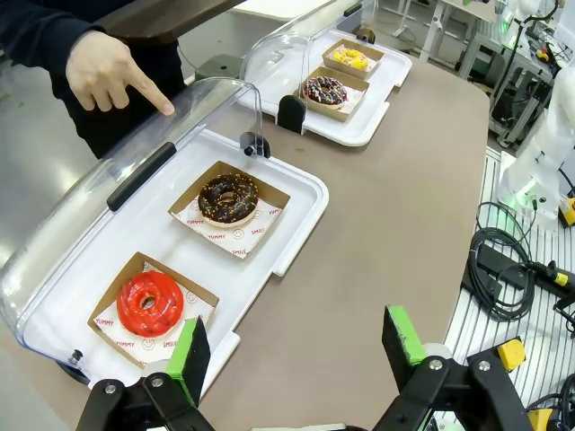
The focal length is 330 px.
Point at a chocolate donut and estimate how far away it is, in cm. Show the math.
Pixel: (228, 197)
Endpoints: (199, 203), (257, 198)
Span in pixels = √((257 − 199)² + (203 − 198)²) = 58 px
Physical span ≈ 8.9 cm
Depth = focal length × physical span ÷ span in pixels = 330 × 8.9 ÷ 58 = 50.6 cm
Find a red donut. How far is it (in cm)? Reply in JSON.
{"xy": [150, 300], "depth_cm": 39.9}
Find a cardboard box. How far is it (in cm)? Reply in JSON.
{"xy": [372, 53], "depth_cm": 80.3}
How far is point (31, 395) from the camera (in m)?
0.319
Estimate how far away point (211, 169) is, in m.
0.519
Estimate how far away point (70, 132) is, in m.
1.836
